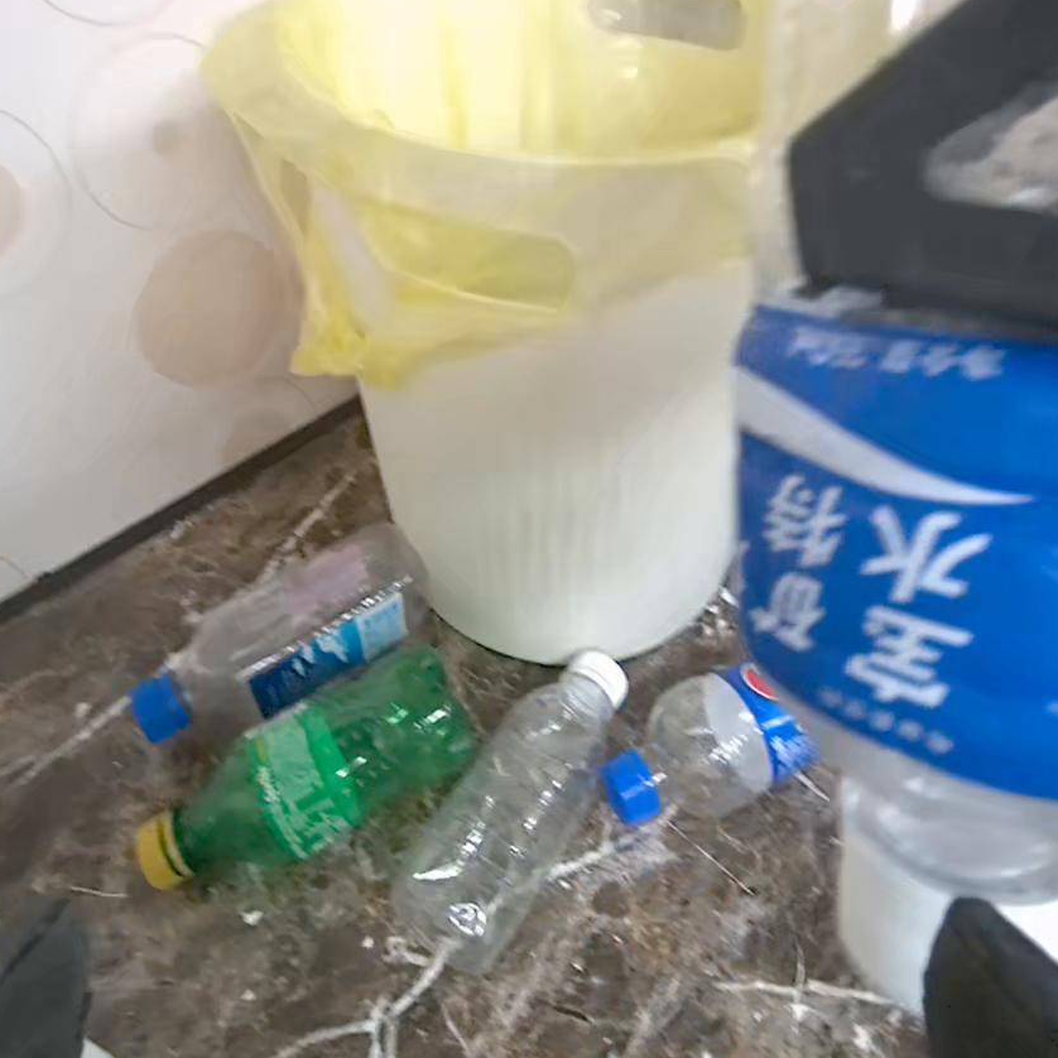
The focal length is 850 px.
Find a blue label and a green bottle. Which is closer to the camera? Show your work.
Blue label: at (1051, 533), depth ≈ 8.4 cm
Green bottle: at (378, 737), depth ≈ 39.6 cm
Comparison: 8.4 < 39.6
Closer to the camera: blue label
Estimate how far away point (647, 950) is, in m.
0.389
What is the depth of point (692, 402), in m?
0.347
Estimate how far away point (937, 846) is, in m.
0.108
